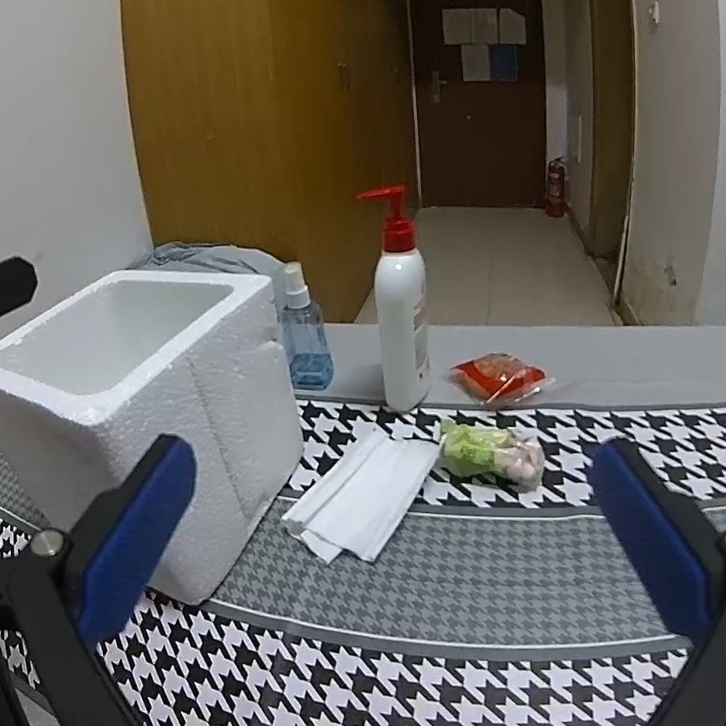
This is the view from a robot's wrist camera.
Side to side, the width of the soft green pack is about four centimetres.
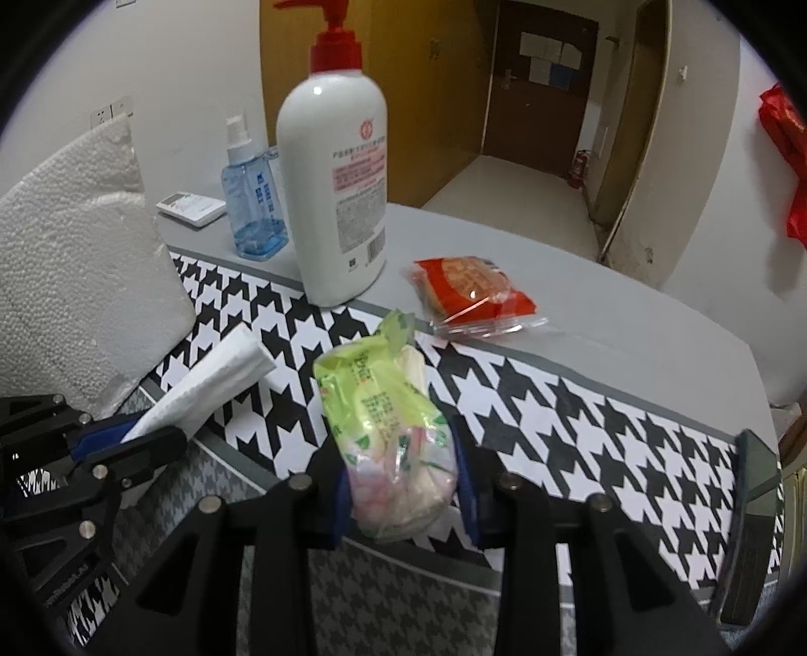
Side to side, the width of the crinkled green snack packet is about four centimetres.
